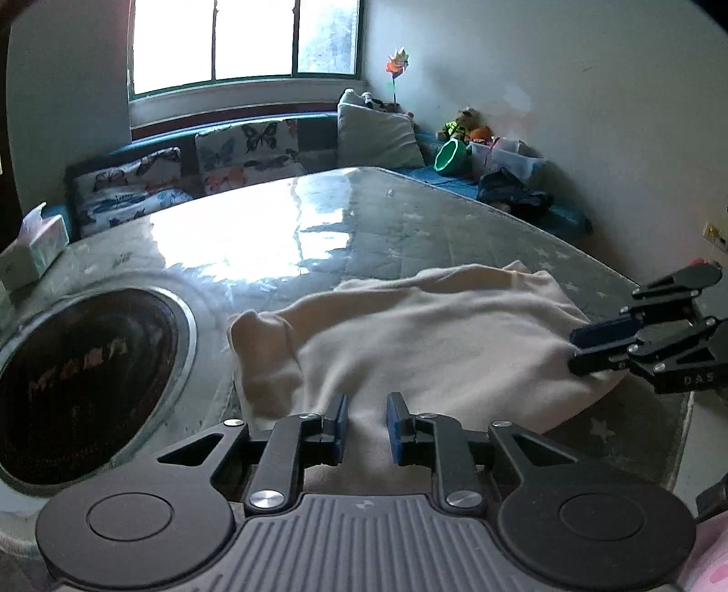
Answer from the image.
From the viewpoint of this photo, the surface at <364, 244> is 1.2 feet away.
By my estimate, the surface at <384, 157> is 6.7 feet from the camera.
Seen from the camera, the surface at <277, 46> lies at a depth of 6.8 feet.
Of the surface at <424, 83> and the surface at <551, 362>, the one farther from the camera is the surface at <424, 83>.
The estimated depth of the surface at <495, 385> from the camera is 0.6 feet.
